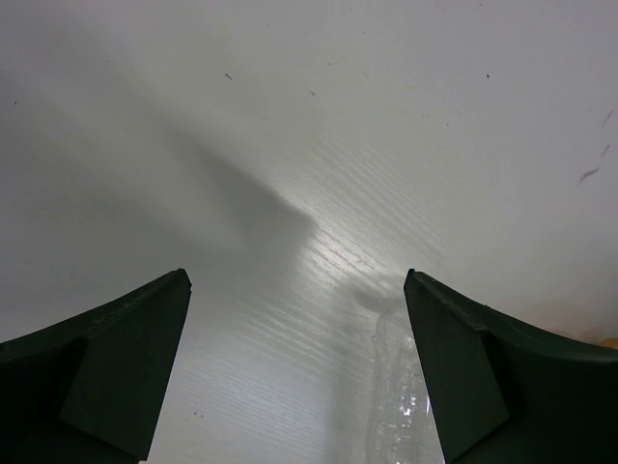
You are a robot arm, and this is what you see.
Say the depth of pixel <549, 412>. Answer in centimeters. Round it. 6
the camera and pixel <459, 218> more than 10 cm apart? yep
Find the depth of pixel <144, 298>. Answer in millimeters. 113
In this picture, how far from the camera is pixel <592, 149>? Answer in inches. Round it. 10
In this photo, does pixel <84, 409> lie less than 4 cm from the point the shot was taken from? nope
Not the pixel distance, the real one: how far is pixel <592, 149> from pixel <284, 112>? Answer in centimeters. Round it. 22
